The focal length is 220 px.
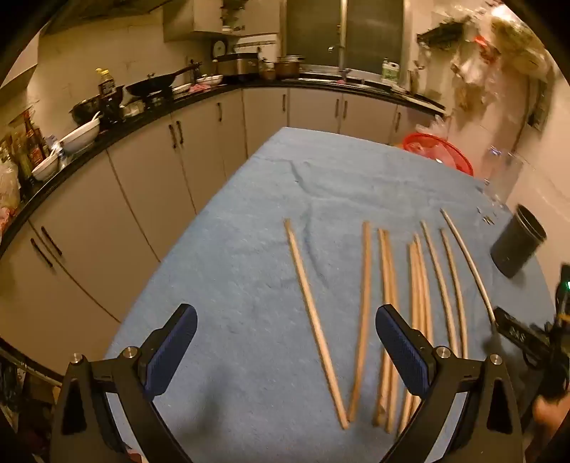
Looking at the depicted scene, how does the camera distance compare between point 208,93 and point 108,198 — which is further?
point 208,93

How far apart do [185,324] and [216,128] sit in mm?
1342

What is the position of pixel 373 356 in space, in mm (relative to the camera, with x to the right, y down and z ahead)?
(66, 83, 137)

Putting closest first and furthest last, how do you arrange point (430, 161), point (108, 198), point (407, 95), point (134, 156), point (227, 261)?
point (227, 261) → point (430, 161) → point (108, 198) → point (134, 156) → point (407, 95)

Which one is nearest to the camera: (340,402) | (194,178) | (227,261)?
(340,402)

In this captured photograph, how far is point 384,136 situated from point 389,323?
5.020ft

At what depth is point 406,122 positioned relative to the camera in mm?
1114

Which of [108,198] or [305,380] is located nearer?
[305,380]

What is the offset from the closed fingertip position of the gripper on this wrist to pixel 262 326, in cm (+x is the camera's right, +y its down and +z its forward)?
(-1.6, 2.8, 2.9)

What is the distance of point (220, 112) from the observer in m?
1.13

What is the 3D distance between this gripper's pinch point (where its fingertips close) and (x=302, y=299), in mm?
50

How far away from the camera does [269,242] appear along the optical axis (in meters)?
0.23

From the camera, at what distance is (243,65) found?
1122mm

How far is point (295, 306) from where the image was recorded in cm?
17.2

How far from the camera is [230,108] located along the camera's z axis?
1.22m

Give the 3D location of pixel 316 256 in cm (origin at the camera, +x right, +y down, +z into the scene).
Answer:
(3.1, 1.2, 21.2)

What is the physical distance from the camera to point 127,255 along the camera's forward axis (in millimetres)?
742

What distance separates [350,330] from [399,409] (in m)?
0.08

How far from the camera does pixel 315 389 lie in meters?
0.12

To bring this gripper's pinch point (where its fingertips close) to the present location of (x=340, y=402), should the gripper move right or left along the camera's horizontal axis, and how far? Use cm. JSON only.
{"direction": "right", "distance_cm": 3.8}

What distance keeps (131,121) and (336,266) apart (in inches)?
36.36

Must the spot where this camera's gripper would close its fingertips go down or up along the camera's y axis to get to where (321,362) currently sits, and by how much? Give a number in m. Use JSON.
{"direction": "down", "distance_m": 0.049}

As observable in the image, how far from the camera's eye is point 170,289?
0.18 m

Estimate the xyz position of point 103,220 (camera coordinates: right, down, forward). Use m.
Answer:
(-0.662, -0.086, 0.592)

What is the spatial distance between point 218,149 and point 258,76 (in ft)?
2.34

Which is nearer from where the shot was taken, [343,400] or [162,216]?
[343,400]

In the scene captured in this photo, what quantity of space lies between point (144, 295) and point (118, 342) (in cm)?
5.4
